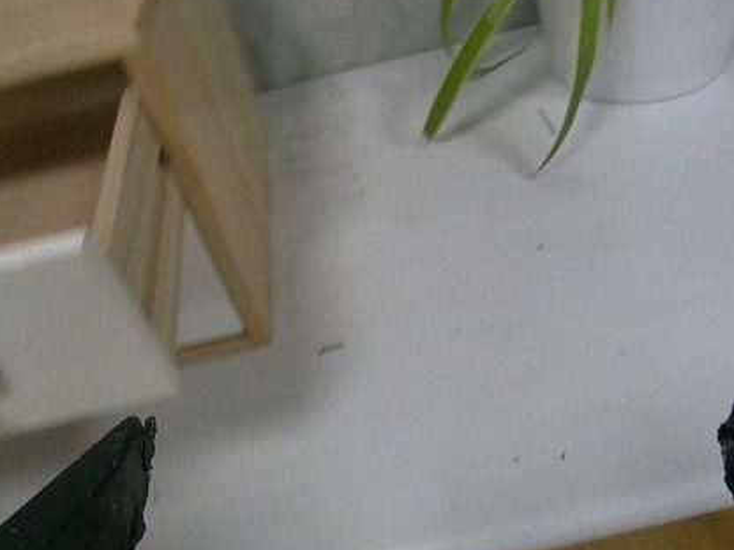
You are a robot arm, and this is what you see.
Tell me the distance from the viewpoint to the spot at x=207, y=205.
13.9 in

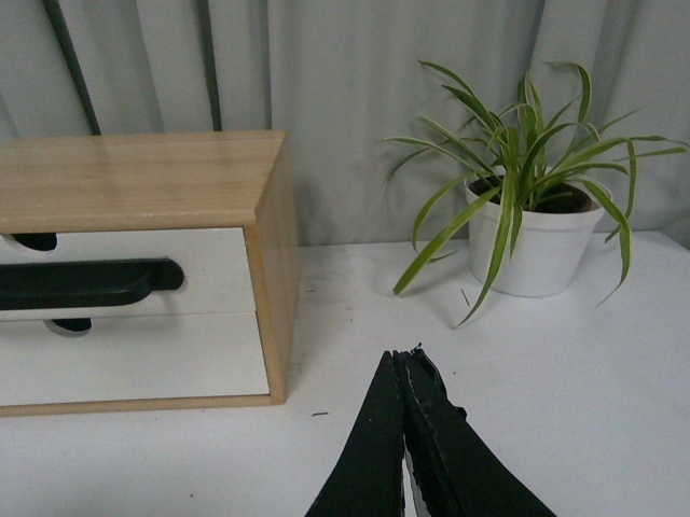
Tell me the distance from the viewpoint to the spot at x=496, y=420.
16.1 in

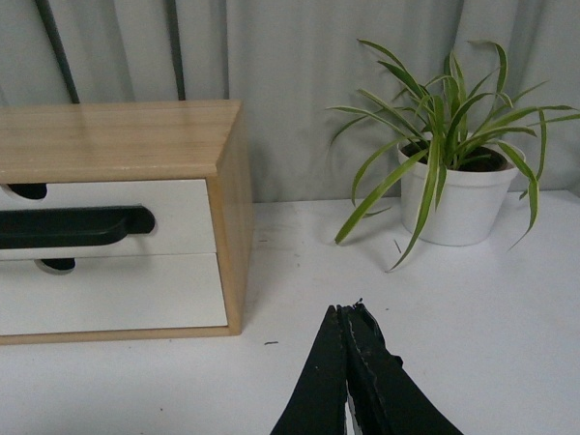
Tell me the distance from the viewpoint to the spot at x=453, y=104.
21.5 in

